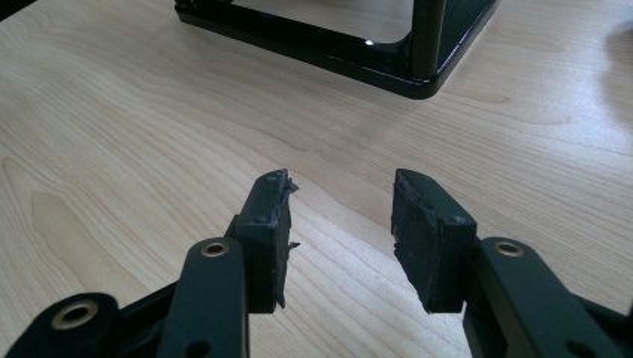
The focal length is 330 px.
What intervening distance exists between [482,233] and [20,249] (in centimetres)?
27.0

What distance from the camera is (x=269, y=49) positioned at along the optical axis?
268 millimetres

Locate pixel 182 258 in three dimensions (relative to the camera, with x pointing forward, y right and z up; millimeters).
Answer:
(178, -73, -44)

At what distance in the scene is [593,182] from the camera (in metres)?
0.16

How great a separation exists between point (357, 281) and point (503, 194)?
0.09 meters

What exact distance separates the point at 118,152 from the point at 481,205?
0.24m

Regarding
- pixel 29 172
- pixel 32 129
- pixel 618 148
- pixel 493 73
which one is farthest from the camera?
pixel 32 129

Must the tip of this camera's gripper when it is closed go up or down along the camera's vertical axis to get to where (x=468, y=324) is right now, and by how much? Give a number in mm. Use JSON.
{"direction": "down", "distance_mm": 25}

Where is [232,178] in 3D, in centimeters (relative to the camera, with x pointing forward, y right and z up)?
(20.3, -5.2, 0.0)

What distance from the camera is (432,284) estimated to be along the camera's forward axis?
0.08 meters

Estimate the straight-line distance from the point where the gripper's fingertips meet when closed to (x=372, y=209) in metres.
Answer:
0.07

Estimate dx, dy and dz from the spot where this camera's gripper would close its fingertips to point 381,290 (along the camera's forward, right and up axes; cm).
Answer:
(3.8, 2.2, -4.5)

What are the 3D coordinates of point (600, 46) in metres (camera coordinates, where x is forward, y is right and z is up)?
(0.207, 0.183, 0.085)

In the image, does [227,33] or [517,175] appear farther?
[227,33]

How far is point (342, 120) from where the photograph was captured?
8.36 inches

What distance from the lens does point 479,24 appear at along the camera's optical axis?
22.8 cm

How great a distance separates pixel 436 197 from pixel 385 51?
0.557ft

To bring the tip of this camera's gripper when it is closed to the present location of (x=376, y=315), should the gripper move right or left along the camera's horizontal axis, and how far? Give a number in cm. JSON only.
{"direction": "right", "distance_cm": 1.9}

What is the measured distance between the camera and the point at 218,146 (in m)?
0.22

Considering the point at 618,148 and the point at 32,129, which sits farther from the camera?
the point at 32,129

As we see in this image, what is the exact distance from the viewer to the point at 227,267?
6.4 cm

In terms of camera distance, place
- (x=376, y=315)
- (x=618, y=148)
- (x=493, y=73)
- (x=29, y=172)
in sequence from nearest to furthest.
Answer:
1. (x=376, y=315)
2. (x=618, y=148)
3. (x=493, y=73)
4. (x=29, y=172)

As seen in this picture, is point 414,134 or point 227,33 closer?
point 414,134

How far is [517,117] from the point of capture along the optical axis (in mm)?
189

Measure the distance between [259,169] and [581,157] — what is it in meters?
0.18

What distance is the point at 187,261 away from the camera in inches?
2.59

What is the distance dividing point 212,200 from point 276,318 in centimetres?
8.1
